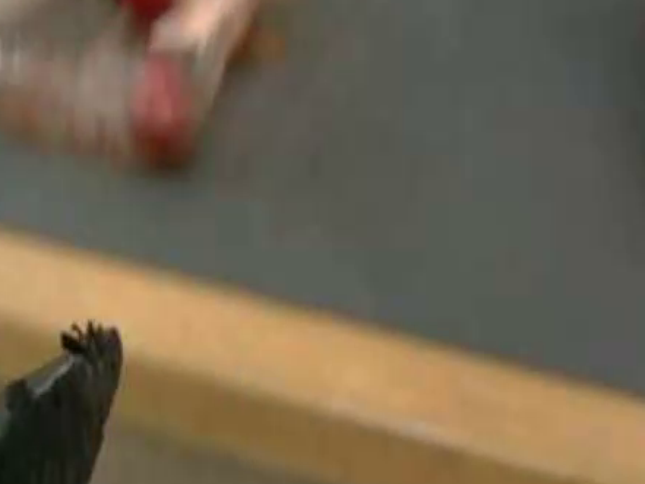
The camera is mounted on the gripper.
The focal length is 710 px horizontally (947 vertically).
For point column 382, row 408 and point column 361, row 206, whose distance to the camera is larger? Point column 361, row 206
How far from the camera would you say point column 92, row 160 is? A rough figure will do. Around 0.28 m
From the camera's point of view, which is nearer: point column 467, row 57 or point column 626, row 478? Point column 626, row 478
What's the straight distance from point column 92, row 160 over to point column 382, row 408? A rough figure will do. Around 0.15 m
Based on this photo, what's the distance between point column 119, row 9 and point column 296, row 163? A rough figure will do. Around 0.13 m
Which is farther away in this picture, point column 296, row 163 or point column 119, row 9? Point column 119, row 9
How far apart are point column 626, row 478 and point column 467, row 57 in real space, point to point? A rough figure will do. Around 0.22 m
